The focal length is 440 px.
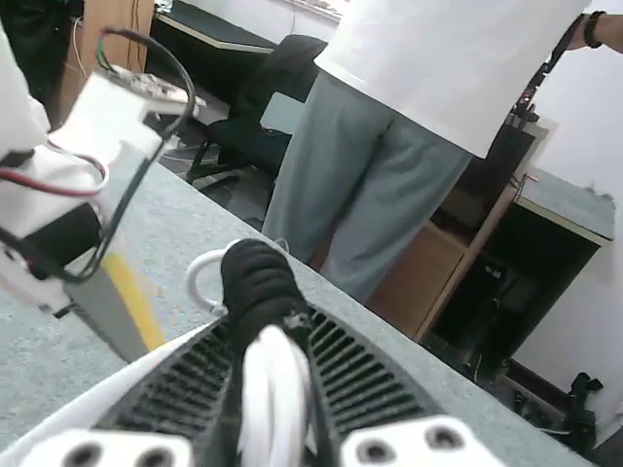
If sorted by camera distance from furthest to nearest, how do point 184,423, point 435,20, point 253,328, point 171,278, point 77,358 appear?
1. point 435,20
2. point 171,278
3. point 77,358
4. point 253,328
5. point 184,423

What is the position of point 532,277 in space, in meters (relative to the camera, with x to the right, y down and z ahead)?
(0.674, 0.143, 1.315)

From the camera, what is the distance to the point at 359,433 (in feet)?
0.259

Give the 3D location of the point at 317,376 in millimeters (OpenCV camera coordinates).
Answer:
(3, 33, 98)

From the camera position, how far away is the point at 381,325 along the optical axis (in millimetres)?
566

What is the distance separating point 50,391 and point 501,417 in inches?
17.94

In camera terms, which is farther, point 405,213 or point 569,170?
point 569,170

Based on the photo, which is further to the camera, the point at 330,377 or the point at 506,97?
the point at 506,97

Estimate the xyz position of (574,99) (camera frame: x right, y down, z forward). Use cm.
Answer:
(86.8, -41.9, 142.9)

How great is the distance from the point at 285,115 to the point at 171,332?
4.553 feet

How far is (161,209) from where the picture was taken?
2.033 ft

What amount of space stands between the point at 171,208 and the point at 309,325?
554 millimetres

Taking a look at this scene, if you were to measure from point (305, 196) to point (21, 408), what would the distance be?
25.57 inches

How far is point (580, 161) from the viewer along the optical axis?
1473 mm

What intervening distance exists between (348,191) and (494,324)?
2.623ft

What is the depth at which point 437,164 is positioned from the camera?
80.1cm

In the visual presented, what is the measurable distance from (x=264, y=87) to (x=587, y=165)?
1192mm

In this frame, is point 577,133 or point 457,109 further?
point 577,133

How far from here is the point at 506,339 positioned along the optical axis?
54.95 inches

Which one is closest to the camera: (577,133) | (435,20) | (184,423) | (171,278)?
(184,423)

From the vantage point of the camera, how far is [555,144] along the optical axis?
58.51 inches

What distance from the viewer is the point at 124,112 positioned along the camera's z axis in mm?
230

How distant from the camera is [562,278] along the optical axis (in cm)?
128.7
